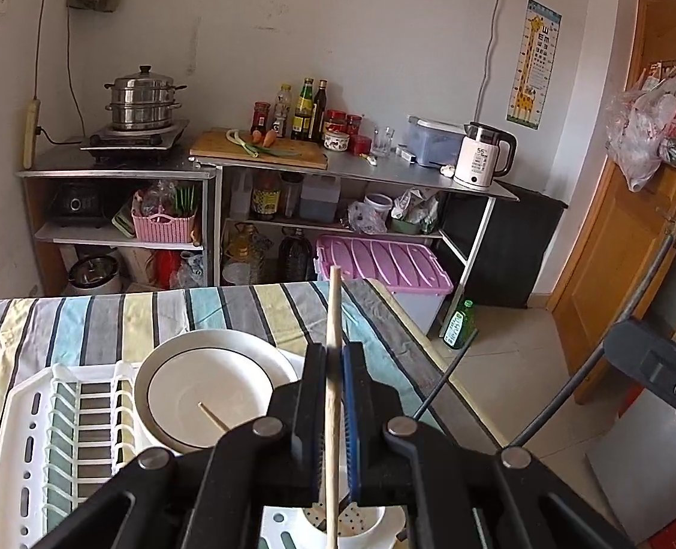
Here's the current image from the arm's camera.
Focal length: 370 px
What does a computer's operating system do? It manages the computer's hardware and lets other programs run on it.
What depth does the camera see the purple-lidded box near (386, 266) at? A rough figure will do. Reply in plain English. Maybe 5 ft.
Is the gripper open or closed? Closed around a wooden stick
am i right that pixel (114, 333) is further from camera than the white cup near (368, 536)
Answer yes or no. yes
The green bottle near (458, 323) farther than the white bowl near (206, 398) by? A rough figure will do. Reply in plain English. Approximately 4 ft.
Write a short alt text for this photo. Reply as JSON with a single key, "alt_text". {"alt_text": "A robot gripper over a striped tablecloth with a dish rack and plate, facing a kitchen counter with a steamer pot, bottles and a kettle."}
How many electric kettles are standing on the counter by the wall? There is one electric kettle on the counter.
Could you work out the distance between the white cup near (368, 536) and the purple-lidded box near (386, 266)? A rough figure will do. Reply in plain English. About 4 ft apart.
